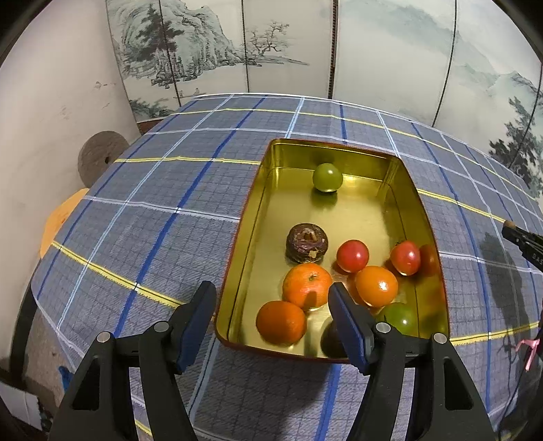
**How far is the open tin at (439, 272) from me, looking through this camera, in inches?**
Around 5.3 in.

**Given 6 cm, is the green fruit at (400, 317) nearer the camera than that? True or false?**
False.

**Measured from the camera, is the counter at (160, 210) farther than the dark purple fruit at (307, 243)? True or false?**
True.

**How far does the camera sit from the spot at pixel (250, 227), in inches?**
About 8.1 in.

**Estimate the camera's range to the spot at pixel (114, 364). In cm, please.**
It's roughly 4.7 cm from the lens.

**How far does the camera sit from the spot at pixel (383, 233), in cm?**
The camera is 21.8 cm from the spot at pixel (383, 233).

